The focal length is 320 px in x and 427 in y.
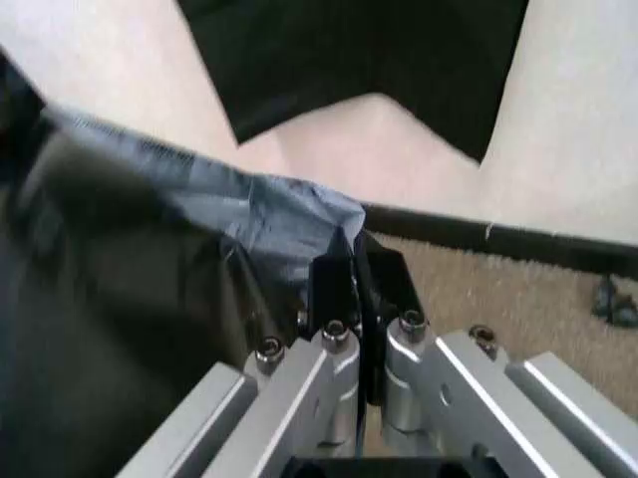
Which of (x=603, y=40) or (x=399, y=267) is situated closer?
(x=399, y=267)

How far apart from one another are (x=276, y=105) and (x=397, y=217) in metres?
0.237

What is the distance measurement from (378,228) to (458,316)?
15.6 cm

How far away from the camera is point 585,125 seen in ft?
1.031

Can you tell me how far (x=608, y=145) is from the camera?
1.049 feet

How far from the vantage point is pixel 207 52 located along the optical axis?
1.059 ft

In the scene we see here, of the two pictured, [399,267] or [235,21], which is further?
[235,21]

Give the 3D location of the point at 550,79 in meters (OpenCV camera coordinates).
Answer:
(0.221, -0.114, 0.296)

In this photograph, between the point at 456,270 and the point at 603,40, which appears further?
the point at 456,270

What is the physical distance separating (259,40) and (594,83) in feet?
1.026

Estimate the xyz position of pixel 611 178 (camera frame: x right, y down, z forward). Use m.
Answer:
(0.322, -0.051, 0.343)

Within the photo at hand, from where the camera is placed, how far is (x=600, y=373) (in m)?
0.377

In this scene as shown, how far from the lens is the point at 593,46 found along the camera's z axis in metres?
0.268

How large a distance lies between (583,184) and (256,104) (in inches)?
14.83

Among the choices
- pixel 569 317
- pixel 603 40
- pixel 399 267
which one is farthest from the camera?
pixel 569 317

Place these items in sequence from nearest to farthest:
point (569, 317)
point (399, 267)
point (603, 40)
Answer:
point (399, 267)
point (603, 40)
point (569, 317)

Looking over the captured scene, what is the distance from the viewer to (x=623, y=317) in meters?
0.387

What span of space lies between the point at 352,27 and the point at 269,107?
0.366 feet

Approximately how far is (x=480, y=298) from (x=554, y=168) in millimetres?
155

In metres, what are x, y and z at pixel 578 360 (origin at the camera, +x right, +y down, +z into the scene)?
(0.323, 0.110, 0.387)

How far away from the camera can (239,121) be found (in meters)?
0.377

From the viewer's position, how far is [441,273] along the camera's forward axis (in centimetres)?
47.9

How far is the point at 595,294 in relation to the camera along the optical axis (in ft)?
1.352
